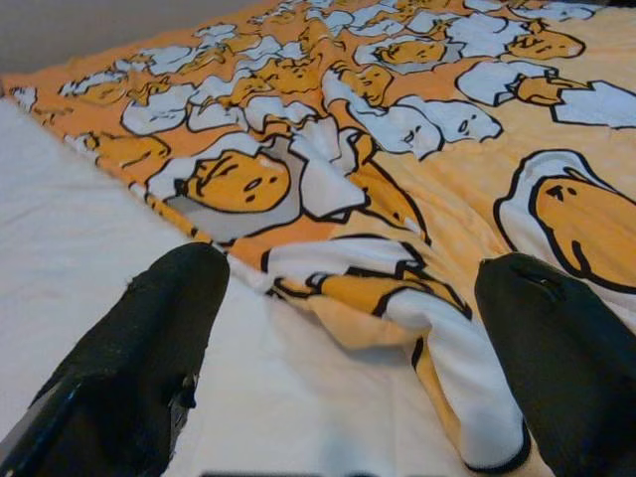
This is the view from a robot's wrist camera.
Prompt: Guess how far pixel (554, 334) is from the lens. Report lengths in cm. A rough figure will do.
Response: 7 cm

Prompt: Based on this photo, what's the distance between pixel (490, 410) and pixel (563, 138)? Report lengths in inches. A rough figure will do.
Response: 13 in

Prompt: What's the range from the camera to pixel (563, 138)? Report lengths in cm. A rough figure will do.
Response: 43 cm

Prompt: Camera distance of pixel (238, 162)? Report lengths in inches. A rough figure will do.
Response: 19 in

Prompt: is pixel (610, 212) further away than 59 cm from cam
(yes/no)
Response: No

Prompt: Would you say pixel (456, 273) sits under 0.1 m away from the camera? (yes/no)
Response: No

